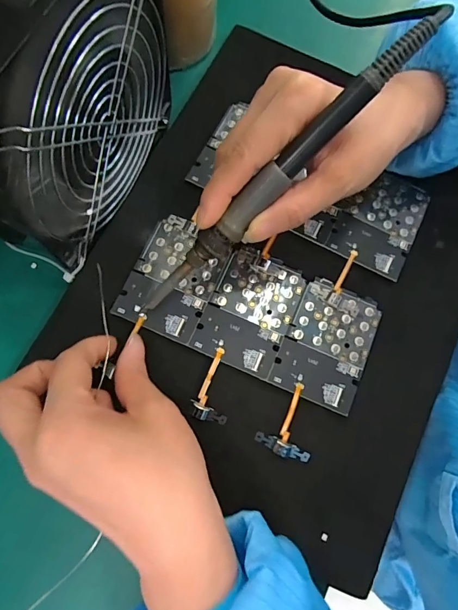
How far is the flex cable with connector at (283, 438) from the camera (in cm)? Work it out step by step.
Edge pixels: (299, 382), (300, 462)
True size ≈ 5.1 cm
Apparent size = √((300 - 299)² + (462 - 382)²) = 80 px
Focal length ≈ 400 px
Depth = focal length · true size / apparent size = 400 · 5.1 / 80 = 25.5 cm
